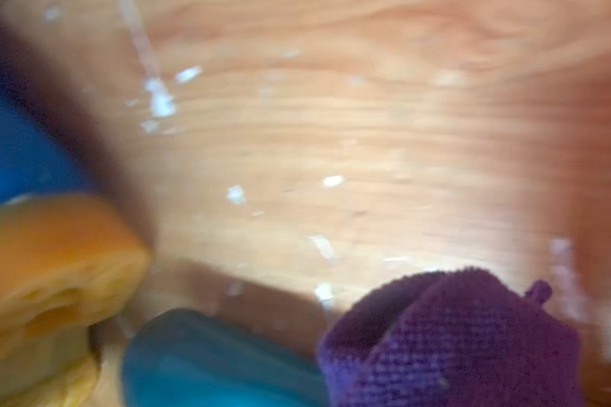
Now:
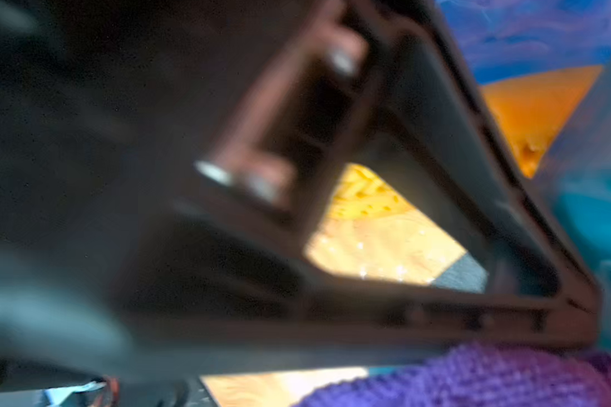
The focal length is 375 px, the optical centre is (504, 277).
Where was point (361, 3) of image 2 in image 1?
moved
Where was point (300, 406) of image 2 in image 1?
moved
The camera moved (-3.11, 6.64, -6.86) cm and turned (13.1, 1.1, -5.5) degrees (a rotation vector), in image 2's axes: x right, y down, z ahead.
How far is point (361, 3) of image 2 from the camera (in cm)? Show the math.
Same point in image 1: it moved, so can't triangulate
Depth ≈ 6.2 cm
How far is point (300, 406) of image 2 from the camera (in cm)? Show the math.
Same point in image 1: it moved, so can't triangulate
Depth ≈ 6.7 cm
